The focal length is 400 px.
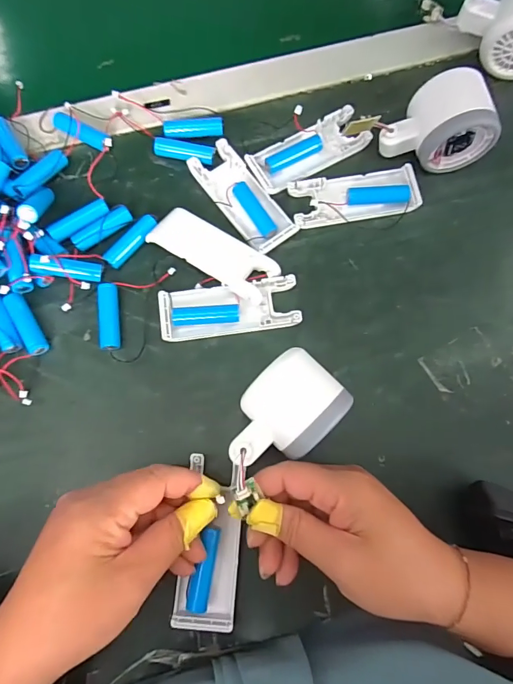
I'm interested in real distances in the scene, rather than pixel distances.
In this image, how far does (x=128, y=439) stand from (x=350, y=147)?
300mm

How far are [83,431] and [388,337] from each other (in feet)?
0.799

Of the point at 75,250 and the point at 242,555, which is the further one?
the point at 75,250

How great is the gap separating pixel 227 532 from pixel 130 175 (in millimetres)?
297

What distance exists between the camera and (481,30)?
34.5cm

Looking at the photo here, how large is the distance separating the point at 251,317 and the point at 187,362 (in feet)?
0.199

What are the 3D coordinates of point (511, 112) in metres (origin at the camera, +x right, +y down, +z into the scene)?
(0.231, -0.208, 0.363)

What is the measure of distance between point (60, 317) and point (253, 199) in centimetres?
18.0

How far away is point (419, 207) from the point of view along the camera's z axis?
0.333 metres

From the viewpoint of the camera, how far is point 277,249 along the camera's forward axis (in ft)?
1.083

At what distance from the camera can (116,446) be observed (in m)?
0.297

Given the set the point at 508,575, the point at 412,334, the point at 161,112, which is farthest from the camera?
the point at 161,112

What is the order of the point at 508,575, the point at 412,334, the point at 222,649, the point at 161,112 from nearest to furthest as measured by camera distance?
1. the point at 508,575
2. the point at 222,649
3. the point at 412,334
4. the point at 161,112

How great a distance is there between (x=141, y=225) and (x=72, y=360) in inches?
4.70

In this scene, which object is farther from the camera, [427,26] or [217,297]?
[427,26]

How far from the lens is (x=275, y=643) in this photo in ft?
0.852

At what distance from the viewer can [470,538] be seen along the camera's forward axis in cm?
27.0

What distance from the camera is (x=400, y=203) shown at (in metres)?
0.331

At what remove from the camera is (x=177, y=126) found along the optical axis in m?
0.340

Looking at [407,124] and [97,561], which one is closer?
[97,561]

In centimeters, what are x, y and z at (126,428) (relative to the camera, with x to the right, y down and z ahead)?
(-9.7, 6.5, 30.0)

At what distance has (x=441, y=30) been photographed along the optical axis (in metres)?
0.370

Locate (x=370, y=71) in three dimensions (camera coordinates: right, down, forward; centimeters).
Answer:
(10.5, -24.9, 36.9)
